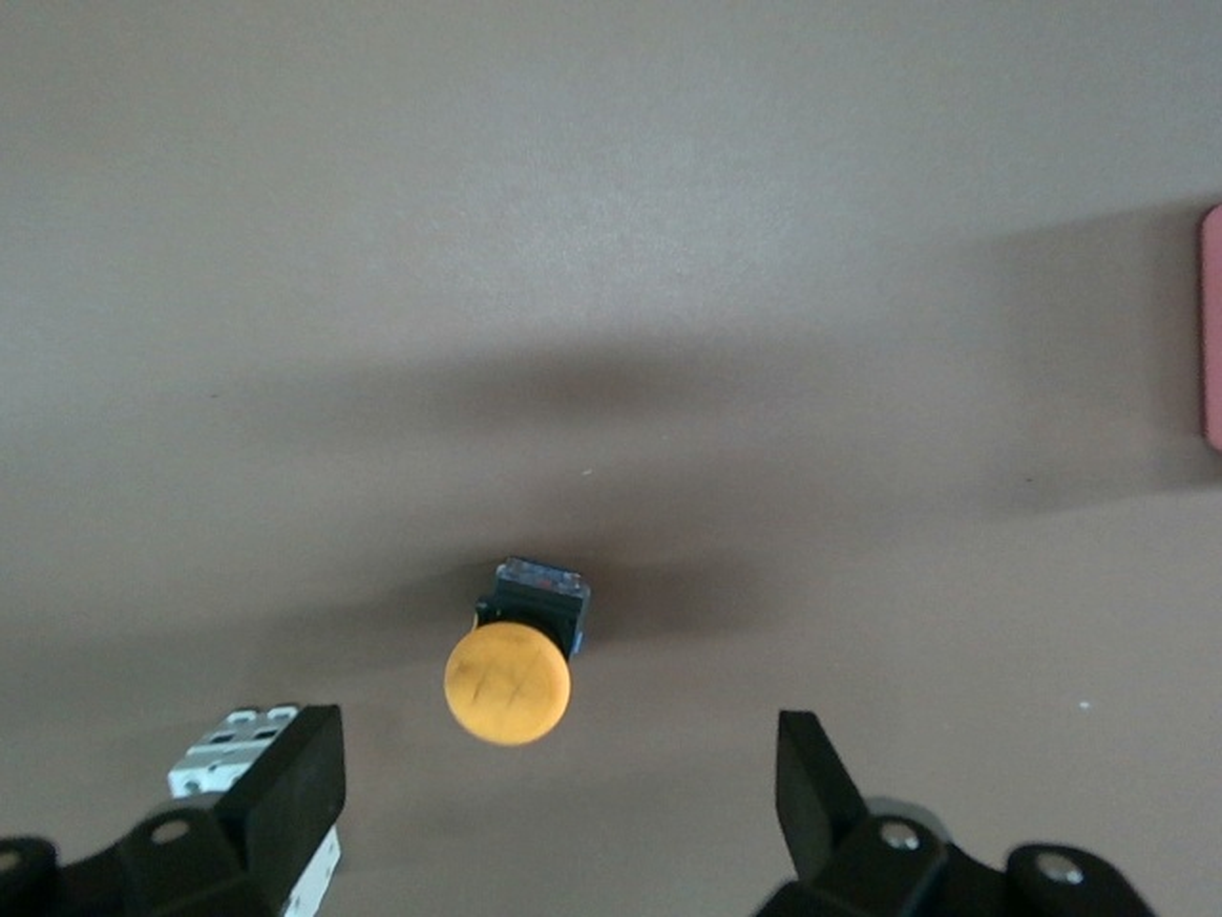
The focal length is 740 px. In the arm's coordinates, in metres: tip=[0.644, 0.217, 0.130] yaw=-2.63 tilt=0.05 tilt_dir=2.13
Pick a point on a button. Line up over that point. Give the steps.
Button: at (508, 682)
Spot straight below the gripper: (584, 553)
Gap right in the image ≈ -0.021 m
Gap up in the image ≈ -0.017 m
Image right, in the arm's axes = (cos(yaw), sin(yaw)) = (cos(-2.63), sin(-2.63)) = (-0.872, -0.490)
Image up, in the arm's axes = (-sin(yaw), cos(yaw)) = (0.490, -0.872)
Move = gap right × image right + gap up × image up = -0.021 × (-0.872, -0.490) + (-0.017) × (0.490, -0.872) = (0.010, 0.025) m
Target = tip + move = (0.644, 0.217) + (0.010, 0.025) = (0.654, 0.242) m
Length of the move = √(0.010² + 0.025²) = 0.027 m
Lined up to begin with (within 0.02 m)? 0.027 ≥ 0.02, so no
